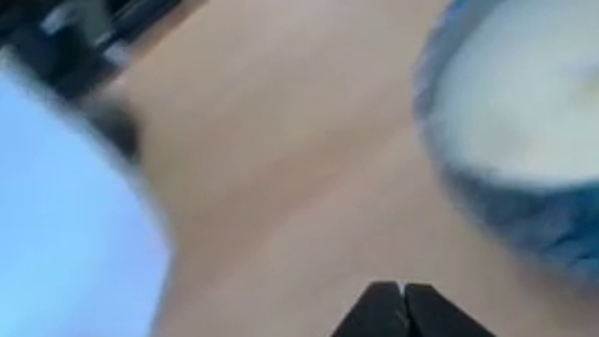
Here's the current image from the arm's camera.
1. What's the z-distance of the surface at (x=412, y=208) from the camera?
15.9 cm
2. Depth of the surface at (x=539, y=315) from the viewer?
12.8 cm
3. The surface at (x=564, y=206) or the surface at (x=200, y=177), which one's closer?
the surface at (x=564, y=206)
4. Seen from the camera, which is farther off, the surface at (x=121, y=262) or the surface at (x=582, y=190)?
the surface at (x=121, y=262)
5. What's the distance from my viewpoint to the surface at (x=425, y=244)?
15.2 cm
